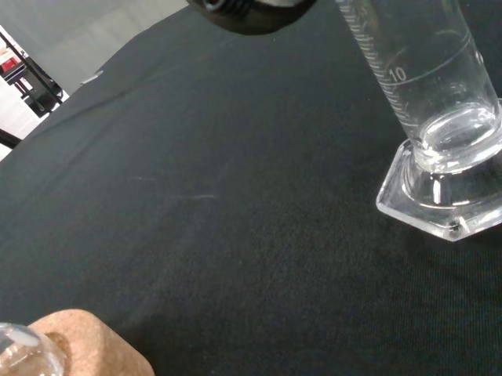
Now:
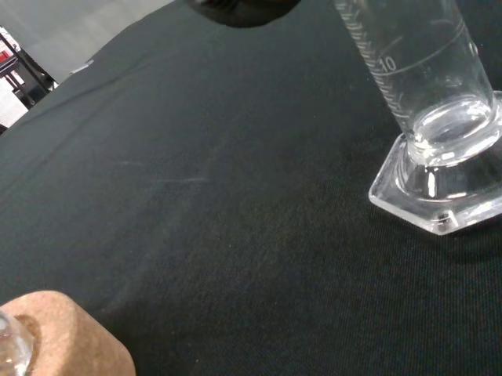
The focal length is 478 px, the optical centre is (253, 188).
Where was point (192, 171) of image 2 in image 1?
[203, 188]
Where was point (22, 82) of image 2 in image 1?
[30, 88]
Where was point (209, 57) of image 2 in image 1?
[216, 71]
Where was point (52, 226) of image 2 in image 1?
[71, 241]
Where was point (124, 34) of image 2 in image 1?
[132, 43]
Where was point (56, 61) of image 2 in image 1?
[64, 67]
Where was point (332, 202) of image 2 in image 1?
[335, 222]
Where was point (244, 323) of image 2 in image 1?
[255, 337]
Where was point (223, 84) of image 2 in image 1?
[230, 99]
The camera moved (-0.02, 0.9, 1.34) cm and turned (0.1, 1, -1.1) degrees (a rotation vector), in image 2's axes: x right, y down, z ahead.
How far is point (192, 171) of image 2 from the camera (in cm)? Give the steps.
In image 1: (203, 188)
Lens distortion: small
Corrected for the turn = (203, 188) rotated by (-0.1, -1, 1.1) degrees = (195, 188)
Disparity in y = 188 - 171 = 17 px
Pixels from centre = 188 - 188 = 0 px
Depth = (focal length · move down - pixels from centre · move ahead) / disparity = (478 · 0.9 - 0 · 1.34) / 17 = (430.2 - 0) / 17 = 430.2 / 17 = 25.3 cm
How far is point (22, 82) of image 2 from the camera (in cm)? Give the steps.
In image 1: (30, 88)
Lens distortion: small
Corrected for the turn = (30, 88) rotated by (-0.1, -1, 1.1) degrees = (22, 84)
Disparity in y = 84 - 82 = 2 px, too small to triangulate
Depth ≈ 305.3 cm
